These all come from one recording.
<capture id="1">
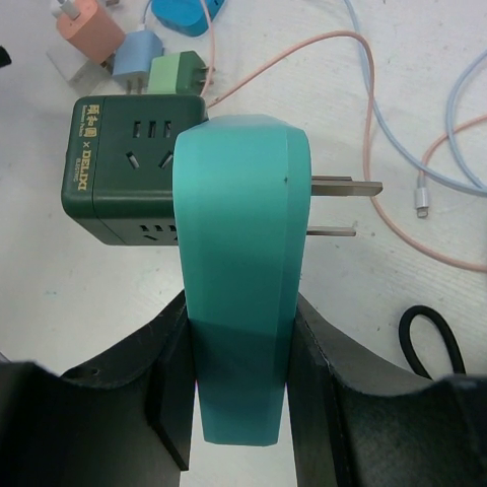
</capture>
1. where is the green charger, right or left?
left
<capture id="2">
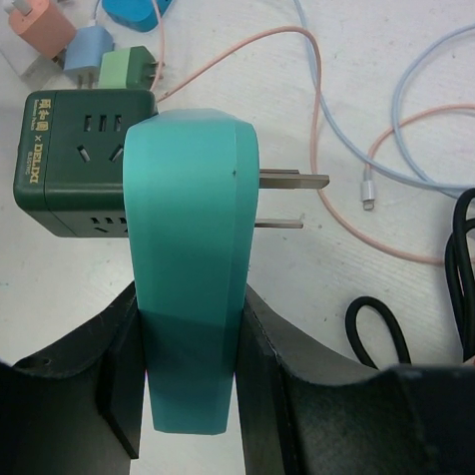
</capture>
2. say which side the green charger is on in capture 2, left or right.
left
